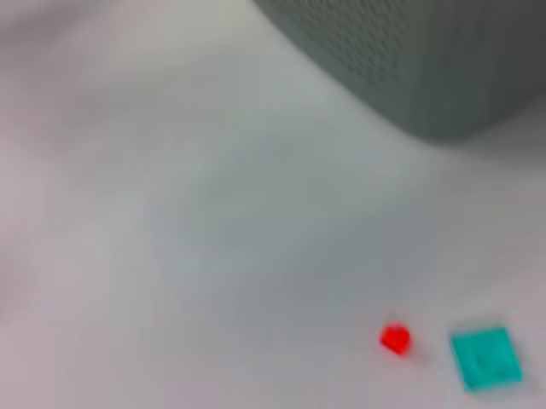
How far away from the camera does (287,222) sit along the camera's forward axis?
0.367m

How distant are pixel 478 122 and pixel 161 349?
260 mm

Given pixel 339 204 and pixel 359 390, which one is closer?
pixel 359 390

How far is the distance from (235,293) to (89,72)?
10.15 inches

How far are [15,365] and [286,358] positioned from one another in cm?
18.0

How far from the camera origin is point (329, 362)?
31.6cm

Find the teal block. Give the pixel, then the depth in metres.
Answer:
(486,359), 0.302 metres

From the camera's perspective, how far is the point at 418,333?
316 mm

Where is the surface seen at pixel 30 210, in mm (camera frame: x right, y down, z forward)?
(-192, 3, 403)

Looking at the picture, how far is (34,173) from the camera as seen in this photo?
0.420 m

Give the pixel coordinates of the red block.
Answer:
(394, 340)

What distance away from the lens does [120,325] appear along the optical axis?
1.123 ft

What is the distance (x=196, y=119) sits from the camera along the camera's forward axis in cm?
42.4

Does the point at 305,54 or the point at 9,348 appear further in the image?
the point at 305,54

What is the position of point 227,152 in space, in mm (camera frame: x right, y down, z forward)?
(-40, -43, 404)

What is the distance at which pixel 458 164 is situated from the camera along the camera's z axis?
14.53 inches

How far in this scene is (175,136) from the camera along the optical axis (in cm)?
41.9

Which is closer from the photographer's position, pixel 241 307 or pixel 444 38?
pixel 444 38

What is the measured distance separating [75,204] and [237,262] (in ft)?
0.460
